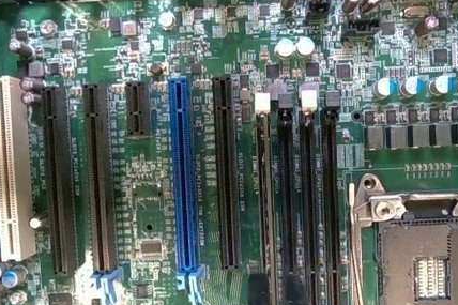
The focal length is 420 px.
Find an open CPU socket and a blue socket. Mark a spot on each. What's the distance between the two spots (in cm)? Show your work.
Open CPU socket: pixel (430, 270), depth ≈ 19.9 cm
Blue socket: pixel (181, 174), depth ≈ 19.6 cm
Offset across the image ≈ 12.6 cm
Depth offset = 19.9 - 19.6 = 0.3 cm
Distance = √(offset across the image² + depth offset²) = √(12.6² + 0.3²) = 12.6 cm
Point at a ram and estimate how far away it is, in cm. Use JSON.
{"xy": [266, 195], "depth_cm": 20.0}
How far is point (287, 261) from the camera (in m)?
0.200
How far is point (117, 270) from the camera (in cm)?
20.4
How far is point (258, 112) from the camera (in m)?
0.185
